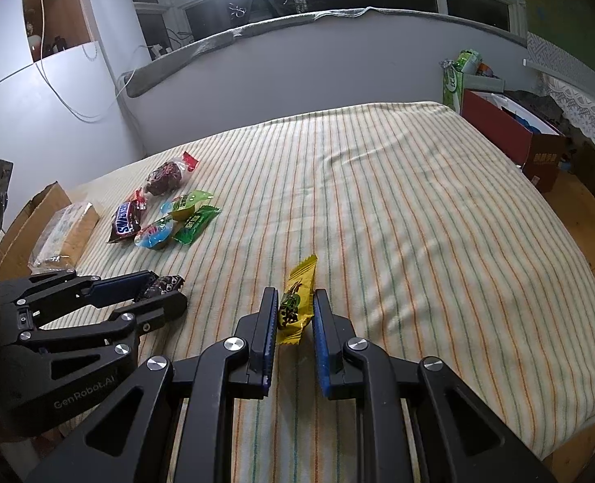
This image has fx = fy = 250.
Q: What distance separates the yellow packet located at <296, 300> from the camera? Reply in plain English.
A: The camera is 11.4 cm from the yellow packet located at <296, 300>.
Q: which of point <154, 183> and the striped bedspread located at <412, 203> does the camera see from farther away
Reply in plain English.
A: I think point <154, 183>.
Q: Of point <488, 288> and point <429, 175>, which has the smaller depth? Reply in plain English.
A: Point <488, 288> is closest.
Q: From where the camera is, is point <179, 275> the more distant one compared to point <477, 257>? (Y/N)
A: Y
